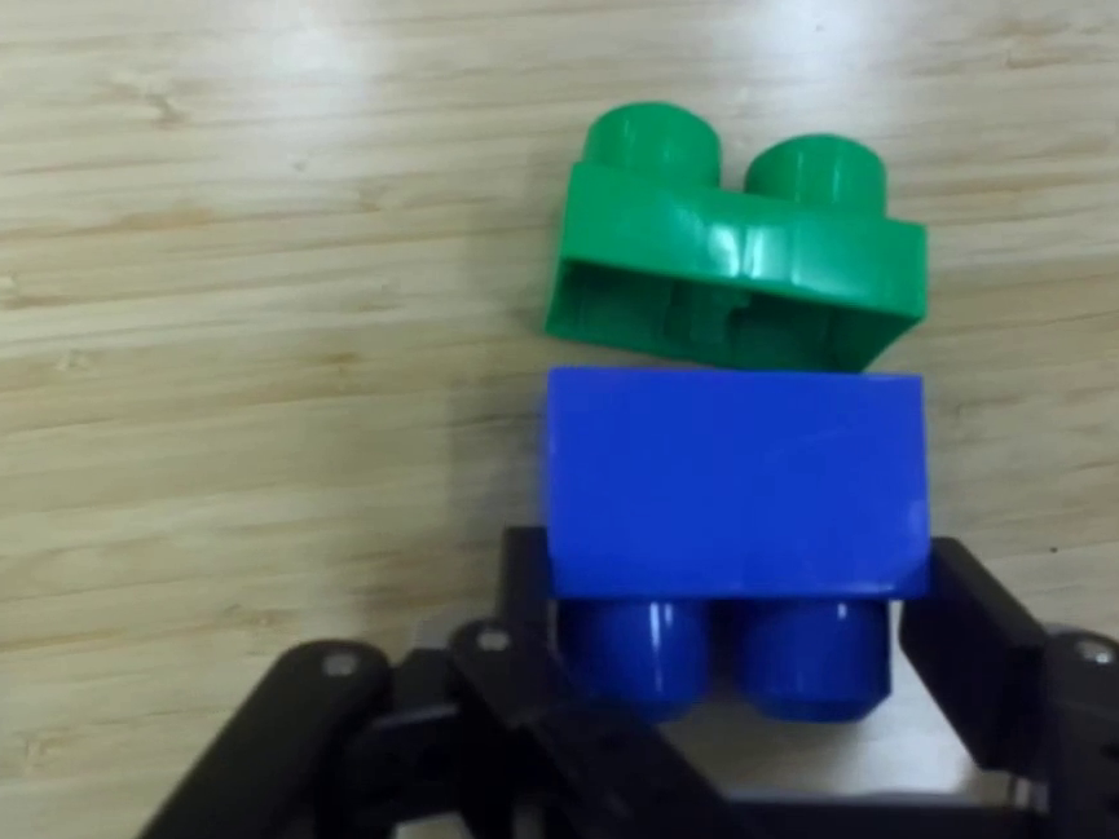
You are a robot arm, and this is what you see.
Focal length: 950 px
### Within the frame, could more equal-width items be lined up side by side to the right of the green plastic brick at pixel (760, 279) than to its left?
No

### Turning the image 90 degrees clockwise, in which half would the green plastic brick at pixel (760, 279) land, top or bottom?
Bottom

### Discarding the one that sits lower in the picture, which of the small blue block at pixel (731, 476) or the green plastic brick at pixel (760, 279) is kept?
The green plastic brick

